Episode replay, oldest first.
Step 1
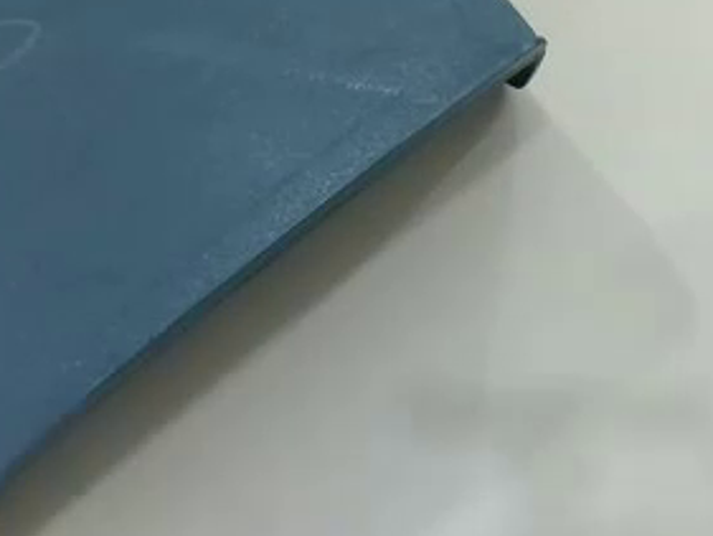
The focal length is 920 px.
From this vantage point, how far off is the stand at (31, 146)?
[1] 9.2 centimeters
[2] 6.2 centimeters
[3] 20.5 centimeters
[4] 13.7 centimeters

3

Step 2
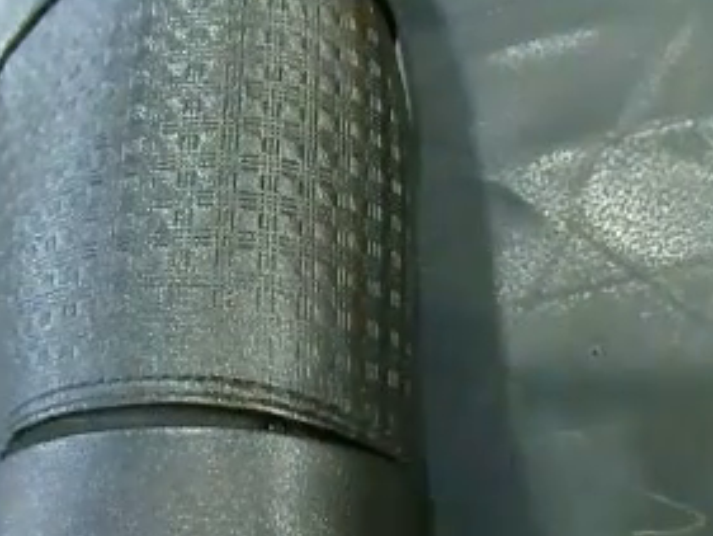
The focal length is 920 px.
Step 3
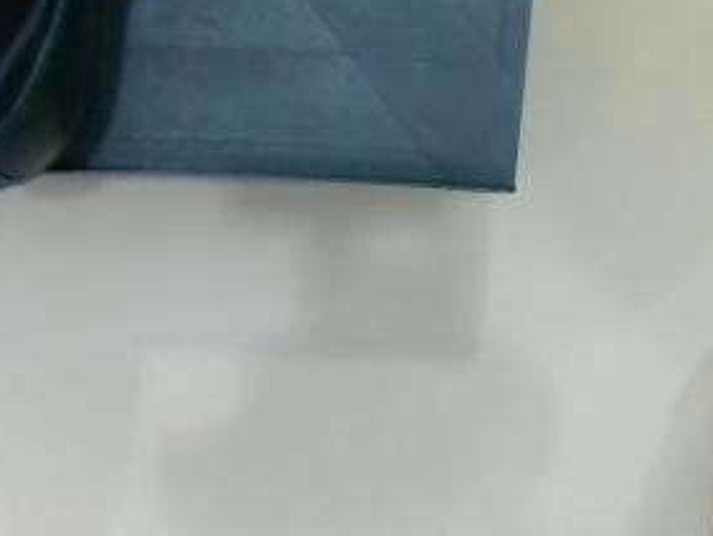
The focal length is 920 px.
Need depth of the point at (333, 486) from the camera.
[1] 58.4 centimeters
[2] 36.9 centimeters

2

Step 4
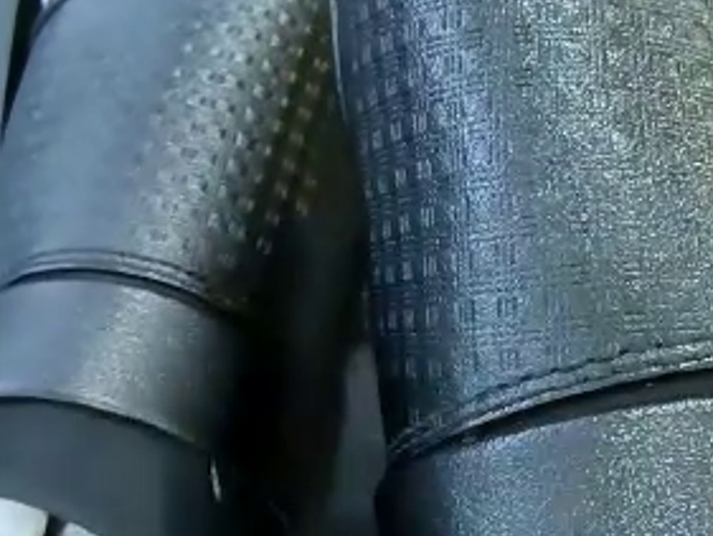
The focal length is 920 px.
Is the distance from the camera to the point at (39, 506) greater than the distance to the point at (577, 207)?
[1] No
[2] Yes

2

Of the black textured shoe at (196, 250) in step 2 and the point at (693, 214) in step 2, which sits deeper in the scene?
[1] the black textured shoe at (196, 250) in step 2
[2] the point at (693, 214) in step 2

2

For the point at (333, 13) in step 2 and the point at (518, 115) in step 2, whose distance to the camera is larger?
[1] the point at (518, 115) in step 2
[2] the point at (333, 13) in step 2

1

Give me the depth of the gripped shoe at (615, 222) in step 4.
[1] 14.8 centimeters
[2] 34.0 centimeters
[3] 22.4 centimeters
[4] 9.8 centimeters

4

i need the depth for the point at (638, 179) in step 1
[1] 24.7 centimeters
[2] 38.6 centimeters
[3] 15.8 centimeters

1

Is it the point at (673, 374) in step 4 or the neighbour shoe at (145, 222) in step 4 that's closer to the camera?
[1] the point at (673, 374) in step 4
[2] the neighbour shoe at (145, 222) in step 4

1

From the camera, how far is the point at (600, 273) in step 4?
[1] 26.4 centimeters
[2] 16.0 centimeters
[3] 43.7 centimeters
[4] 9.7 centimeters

4

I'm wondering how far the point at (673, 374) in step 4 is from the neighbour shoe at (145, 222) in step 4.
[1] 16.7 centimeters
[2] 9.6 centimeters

2

